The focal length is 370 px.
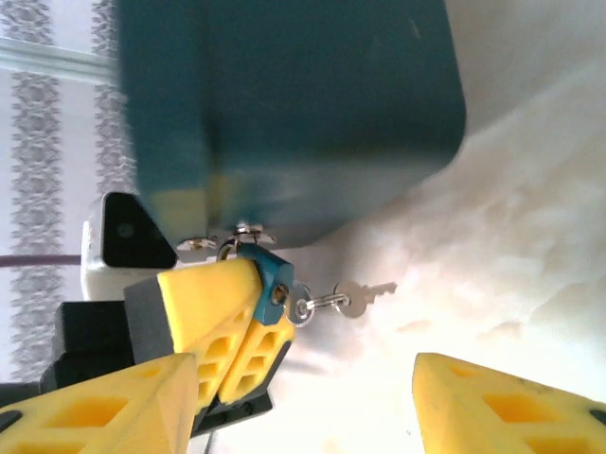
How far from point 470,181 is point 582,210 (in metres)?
0.038

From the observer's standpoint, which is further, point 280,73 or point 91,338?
point 91,338

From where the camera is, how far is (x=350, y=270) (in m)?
0.198

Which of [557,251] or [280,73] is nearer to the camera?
[280,73]

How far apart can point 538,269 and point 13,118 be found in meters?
0.855

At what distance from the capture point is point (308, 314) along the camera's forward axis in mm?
128

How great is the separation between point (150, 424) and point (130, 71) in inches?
2.46

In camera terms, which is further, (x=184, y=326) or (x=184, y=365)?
(x=184, y=326)

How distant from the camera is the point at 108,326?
16.7 centimetres

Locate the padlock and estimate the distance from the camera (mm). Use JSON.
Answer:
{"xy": [275, 276], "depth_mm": 133}

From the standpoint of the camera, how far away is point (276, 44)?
71 mm

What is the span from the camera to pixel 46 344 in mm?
645

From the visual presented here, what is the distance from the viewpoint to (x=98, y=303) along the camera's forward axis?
170 mm

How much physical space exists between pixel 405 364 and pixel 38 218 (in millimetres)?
736

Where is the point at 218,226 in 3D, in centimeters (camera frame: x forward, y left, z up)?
(12.7, 2.9, 0.2)

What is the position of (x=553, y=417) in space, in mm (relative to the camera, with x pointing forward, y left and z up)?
(64, -43, -32)

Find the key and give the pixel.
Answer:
[367,294]

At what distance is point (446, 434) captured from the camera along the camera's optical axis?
7.4cm

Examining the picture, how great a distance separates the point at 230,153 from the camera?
0.070 metres
